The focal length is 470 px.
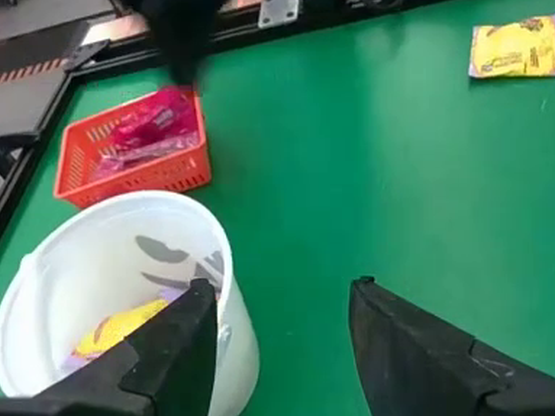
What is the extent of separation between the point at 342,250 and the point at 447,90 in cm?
19.8

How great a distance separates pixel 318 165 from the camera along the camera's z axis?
0.437 m

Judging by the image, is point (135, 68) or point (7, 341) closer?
point (7, 341)

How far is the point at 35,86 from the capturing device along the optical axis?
262.5cm

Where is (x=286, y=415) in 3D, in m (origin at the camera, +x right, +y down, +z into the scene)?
(0.005, 0.135, 0.302)

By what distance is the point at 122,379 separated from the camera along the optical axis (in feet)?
0.198

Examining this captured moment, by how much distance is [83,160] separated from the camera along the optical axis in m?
0.487

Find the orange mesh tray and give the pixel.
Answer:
[136, 154]

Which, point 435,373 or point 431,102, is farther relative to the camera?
point 431,102

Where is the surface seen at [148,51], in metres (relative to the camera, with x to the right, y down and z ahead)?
(-0.177, -0.214, 0.632)

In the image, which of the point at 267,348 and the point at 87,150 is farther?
the point at 87,150

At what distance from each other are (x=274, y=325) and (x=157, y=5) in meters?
0.227

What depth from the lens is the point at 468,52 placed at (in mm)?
482

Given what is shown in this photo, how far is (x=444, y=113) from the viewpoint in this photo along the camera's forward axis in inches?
17.25

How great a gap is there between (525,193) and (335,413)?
8.49 inches

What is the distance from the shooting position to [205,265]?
33.0 centimetres

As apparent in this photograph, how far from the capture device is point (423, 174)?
15.75 inches

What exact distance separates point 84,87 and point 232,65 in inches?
8.95
